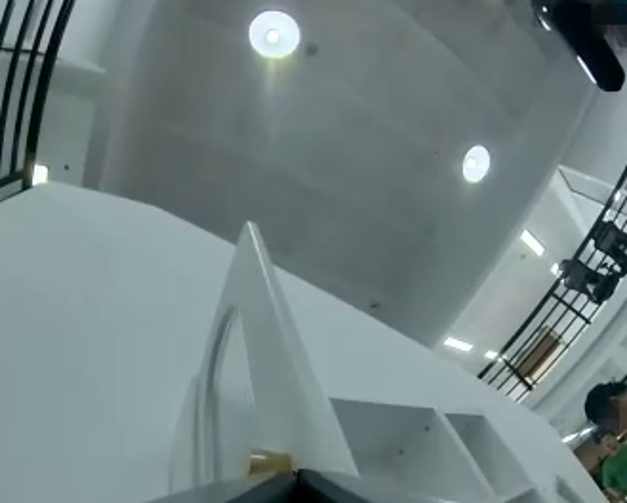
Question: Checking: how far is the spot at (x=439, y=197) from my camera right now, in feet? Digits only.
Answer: 16.4

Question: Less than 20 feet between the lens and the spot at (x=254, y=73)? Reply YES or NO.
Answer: YES.

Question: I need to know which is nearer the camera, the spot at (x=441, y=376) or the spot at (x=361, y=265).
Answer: spot at (x=441, y=376)

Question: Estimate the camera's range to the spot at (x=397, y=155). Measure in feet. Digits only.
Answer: 15.2

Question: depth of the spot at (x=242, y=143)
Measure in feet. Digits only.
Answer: 13.4

